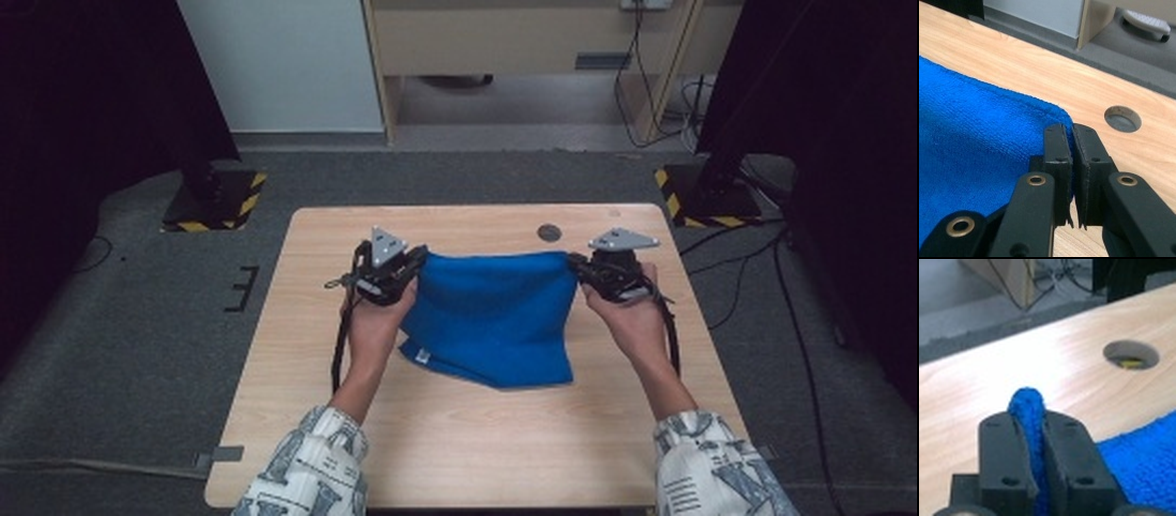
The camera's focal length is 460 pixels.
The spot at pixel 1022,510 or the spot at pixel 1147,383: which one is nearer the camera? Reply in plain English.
Going with the spot at pixel 1022,510.
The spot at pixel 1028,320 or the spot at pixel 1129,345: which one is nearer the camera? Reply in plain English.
Going with the spot at pixel 1129,345.
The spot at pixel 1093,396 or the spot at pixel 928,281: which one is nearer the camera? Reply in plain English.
Going with the spot at pixel 1093,396.
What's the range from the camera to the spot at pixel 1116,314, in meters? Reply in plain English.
It's 0.489 m away.
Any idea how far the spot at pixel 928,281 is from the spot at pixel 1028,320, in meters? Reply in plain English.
0.525 m
